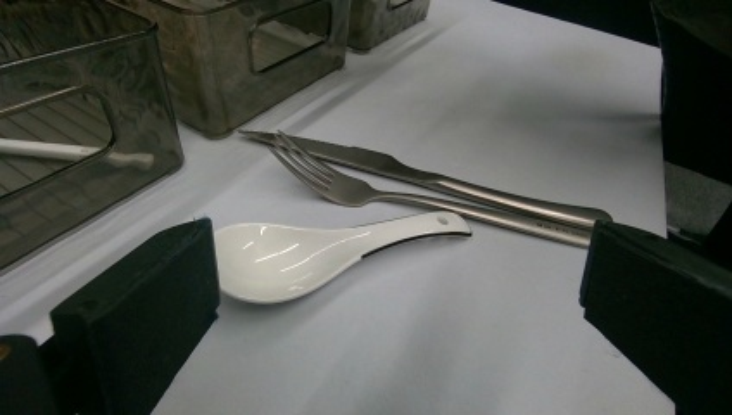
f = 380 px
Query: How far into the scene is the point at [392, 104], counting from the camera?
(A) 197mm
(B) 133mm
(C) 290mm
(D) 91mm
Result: C
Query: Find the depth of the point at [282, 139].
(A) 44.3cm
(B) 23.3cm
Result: B
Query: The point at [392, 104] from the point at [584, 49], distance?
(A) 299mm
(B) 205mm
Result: A
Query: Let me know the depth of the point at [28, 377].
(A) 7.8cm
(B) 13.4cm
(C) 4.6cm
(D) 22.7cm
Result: C
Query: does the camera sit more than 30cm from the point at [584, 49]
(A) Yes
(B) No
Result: A
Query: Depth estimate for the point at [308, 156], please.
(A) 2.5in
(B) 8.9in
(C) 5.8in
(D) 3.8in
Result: B
